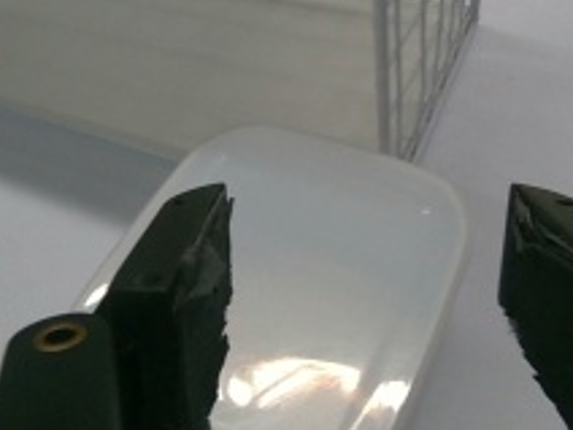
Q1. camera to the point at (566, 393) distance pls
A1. Somewhere near 3.1 inches.

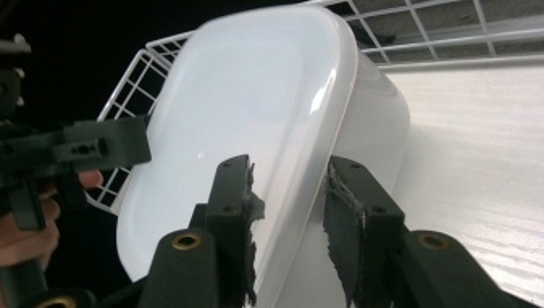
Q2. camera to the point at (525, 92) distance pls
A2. Somewhere near 10.9 inches.

